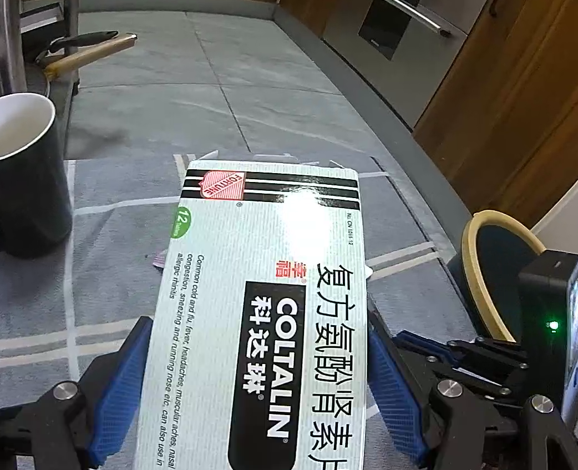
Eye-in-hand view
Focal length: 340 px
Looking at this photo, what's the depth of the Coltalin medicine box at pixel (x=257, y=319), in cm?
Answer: 11.6
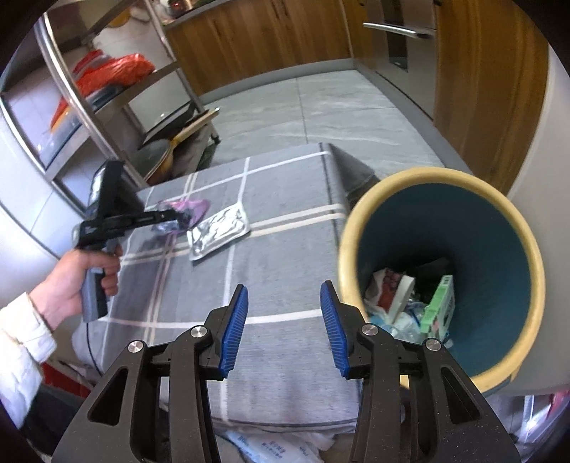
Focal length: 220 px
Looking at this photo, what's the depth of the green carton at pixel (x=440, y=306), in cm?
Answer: 26.0
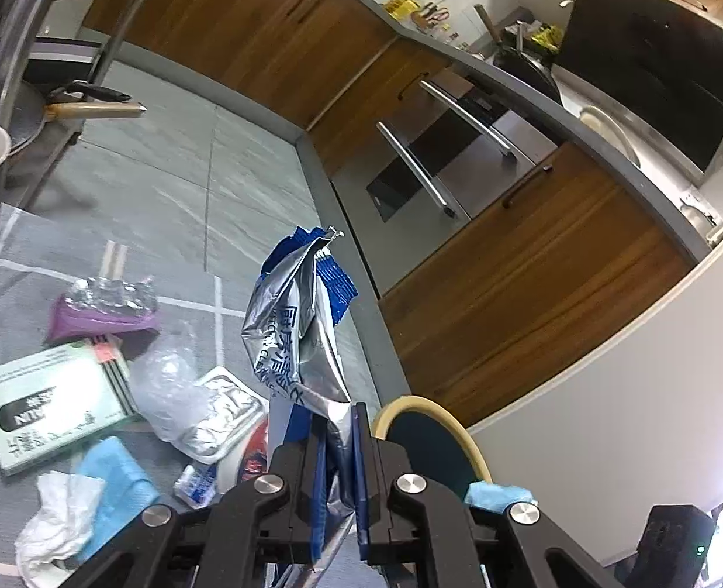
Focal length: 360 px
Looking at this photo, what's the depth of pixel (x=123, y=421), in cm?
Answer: 21.5
